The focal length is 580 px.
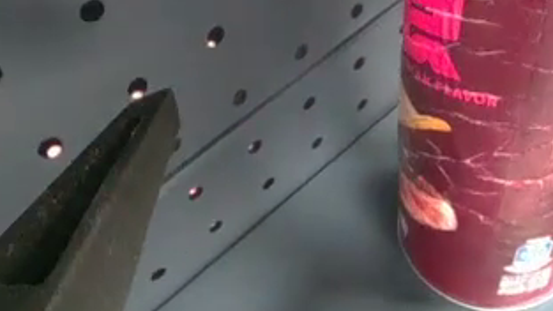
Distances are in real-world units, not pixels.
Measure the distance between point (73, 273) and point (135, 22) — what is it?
7.2cm

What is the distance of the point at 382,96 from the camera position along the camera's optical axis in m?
0.233

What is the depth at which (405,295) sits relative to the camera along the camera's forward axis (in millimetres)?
198

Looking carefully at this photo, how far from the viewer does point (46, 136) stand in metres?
0.142

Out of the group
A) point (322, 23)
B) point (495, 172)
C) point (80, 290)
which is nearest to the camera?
point (80, 290)

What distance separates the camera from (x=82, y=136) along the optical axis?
0.148 meters

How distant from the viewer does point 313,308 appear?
0.661 feet

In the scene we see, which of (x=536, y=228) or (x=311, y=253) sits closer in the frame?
(x=536, y=228)

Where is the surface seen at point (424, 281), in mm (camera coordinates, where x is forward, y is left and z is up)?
(195, -51, -44)

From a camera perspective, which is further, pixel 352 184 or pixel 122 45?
pixel 352 184

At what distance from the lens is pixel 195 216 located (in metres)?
0.196

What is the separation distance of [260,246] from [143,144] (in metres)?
0.115

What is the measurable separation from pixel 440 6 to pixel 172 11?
0.217 ft

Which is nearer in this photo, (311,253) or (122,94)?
(122,94)

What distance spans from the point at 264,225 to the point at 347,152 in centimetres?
4.5

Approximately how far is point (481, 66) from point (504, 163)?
28 millimetres

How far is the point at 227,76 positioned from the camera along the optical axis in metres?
0.169

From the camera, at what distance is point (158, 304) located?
0.209m

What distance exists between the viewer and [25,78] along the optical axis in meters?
0.130

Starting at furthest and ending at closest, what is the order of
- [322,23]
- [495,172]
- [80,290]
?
[322,23] → [495,172] → [80,290]

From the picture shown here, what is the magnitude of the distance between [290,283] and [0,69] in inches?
4.74

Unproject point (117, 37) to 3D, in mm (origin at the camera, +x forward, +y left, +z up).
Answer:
(139, 36, 27)

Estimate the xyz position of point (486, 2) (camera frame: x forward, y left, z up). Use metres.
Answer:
(0.104, -0.039, 0.029)
